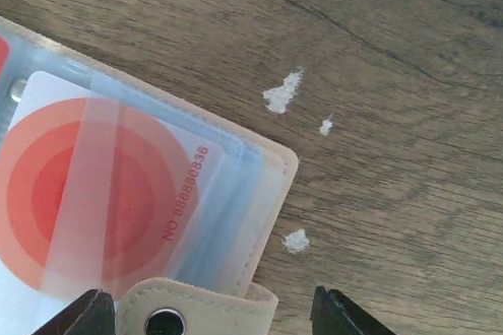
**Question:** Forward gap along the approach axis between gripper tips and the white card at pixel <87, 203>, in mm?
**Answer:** 17 mm

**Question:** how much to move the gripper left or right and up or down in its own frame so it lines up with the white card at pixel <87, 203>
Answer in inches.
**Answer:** 1.3 in left; 0.8 in up

